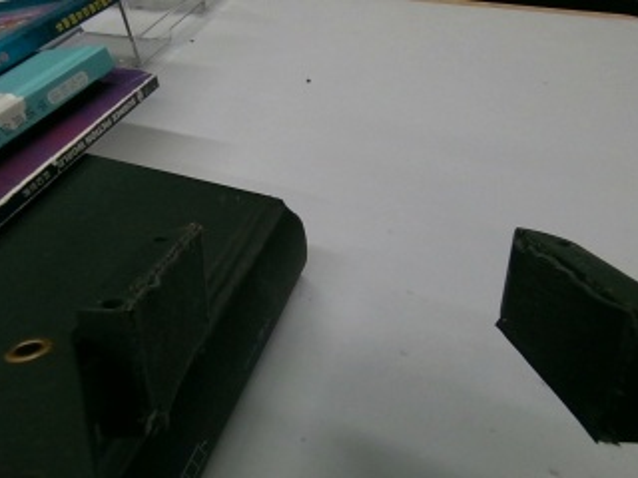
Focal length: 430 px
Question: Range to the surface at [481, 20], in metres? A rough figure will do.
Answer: approximately 0.34 m

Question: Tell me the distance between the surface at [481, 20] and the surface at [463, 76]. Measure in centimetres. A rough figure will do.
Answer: approximately 10 cm

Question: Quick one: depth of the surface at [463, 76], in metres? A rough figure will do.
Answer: approximately 0.28 m

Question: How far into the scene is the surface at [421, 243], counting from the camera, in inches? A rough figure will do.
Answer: approximately 7 in

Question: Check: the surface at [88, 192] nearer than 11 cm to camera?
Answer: nope

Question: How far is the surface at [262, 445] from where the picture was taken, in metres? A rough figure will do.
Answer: approximately 0.13 m

